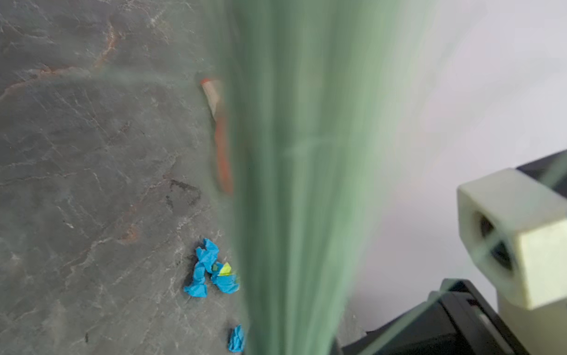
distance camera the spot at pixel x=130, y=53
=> Roughly 14 inches.
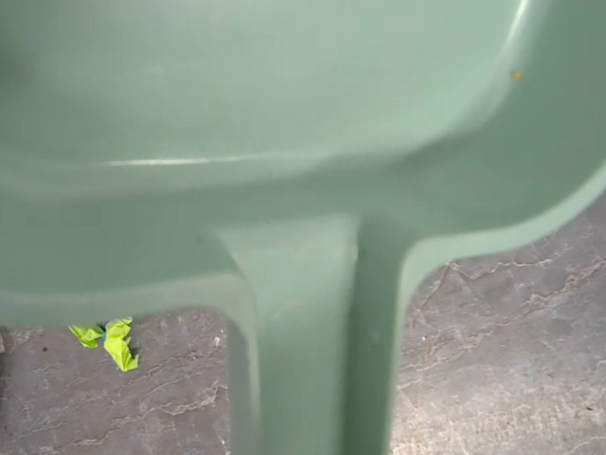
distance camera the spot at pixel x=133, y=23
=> Roughly 3 inches.
